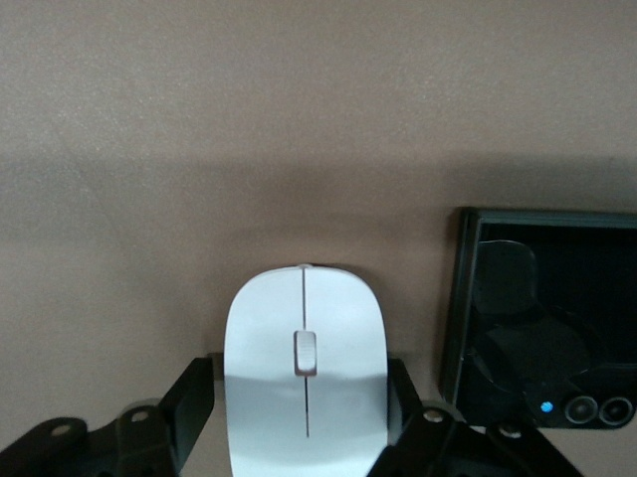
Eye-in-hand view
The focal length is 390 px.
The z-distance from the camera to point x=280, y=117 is one hundred thirty-two millimetres.
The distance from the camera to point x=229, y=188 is one hundred thirty-six millimetres.
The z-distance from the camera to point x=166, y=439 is ninety-seven millimetres.
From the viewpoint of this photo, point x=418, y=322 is one hundred forty-nine millimetres away.
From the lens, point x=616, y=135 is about one hundred thirty-six millimetres away.
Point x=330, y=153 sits one hundred thirty-five millimetres from the camera.
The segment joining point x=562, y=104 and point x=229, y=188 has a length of one hundred twenty millimetres.
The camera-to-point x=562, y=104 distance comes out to one hundred thirty-three millimetres.
